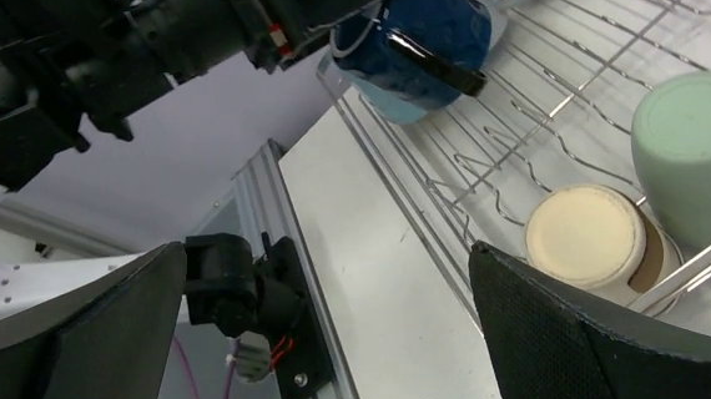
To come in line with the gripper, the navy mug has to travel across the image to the left.
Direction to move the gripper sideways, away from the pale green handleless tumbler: left.
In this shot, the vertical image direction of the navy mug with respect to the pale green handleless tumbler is up.
